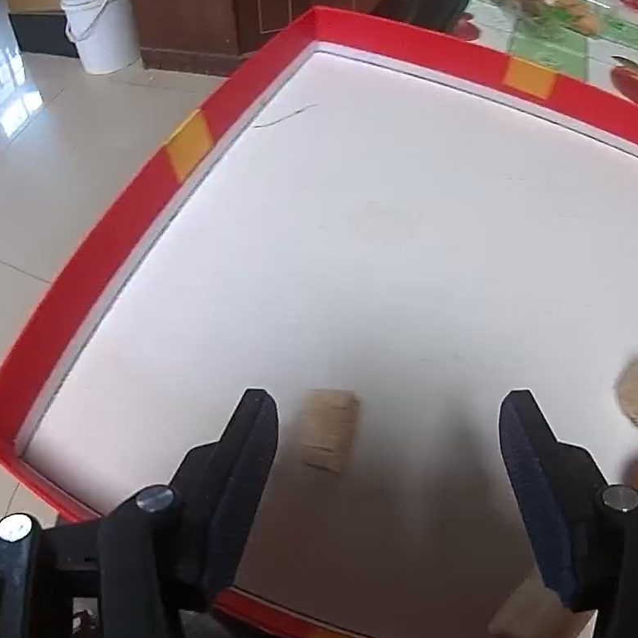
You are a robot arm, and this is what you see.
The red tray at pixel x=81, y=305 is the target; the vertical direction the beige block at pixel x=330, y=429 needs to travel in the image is up.
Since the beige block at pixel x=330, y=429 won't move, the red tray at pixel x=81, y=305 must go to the right in the image to meet it.
